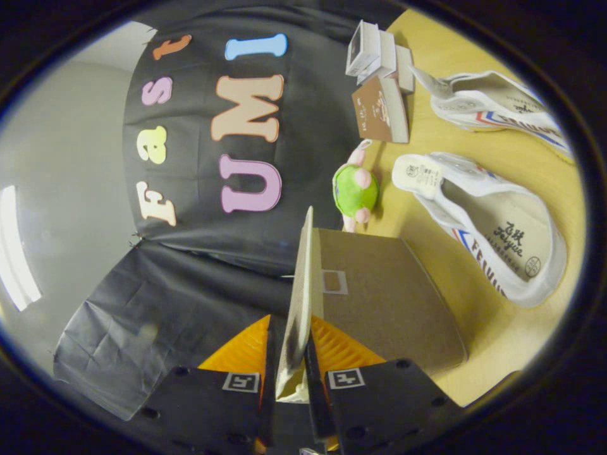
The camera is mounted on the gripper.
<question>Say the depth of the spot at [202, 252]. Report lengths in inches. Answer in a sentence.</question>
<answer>From the viewpoint of this photo, the spot at [202, 252] is 49.9 in away.</answer>
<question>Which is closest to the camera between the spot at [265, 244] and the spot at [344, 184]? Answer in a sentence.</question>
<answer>Between the spot at [344, 184] and the spot at [265, 244], the nearer to the camera turns out to be the spot at [344, 184].</answer>
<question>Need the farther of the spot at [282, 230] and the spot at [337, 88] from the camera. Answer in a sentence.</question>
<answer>Measured from the camera, the farther of the spot at [282, 230] and the spot at [337, 88] is the spot at [282, 230].</answer>
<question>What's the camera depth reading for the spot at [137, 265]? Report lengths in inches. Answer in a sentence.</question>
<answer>The estimated depth of the spot at [137, 265] from the camera is 41.7 in.</answer>
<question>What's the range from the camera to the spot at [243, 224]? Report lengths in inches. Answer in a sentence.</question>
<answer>The distance from the camera to the spot at [243, 224] is 44.1 in.</answer>
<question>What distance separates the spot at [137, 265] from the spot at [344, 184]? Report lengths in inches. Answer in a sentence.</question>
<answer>The distance separating the spot at [137, 265] and the spot at [344, 184] is roughly 55.7 in.</answer>
